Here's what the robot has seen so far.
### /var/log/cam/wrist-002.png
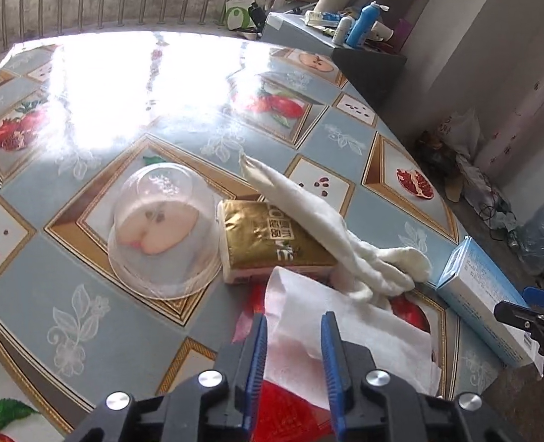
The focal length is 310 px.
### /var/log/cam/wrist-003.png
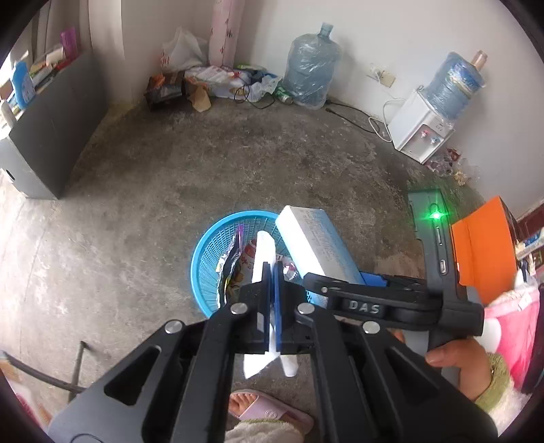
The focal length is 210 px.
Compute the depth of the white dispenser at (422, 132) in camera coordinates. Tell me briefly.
Estimated at 89.4 cm.
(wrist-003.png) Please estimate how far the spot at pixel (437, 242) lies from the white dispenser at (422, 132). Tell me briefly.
I'd say 119.2 cm.
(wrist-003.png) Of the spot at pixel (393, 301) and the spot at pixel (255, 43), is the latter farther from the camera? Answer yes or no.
Yes.
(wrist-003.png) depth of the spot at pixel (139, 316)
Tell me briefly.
The camera is 44.6 cm from the spot at pixel (139, 316).
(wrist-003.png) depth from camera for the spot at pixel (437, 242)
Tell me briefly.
Its depth is about 10.4 cm.
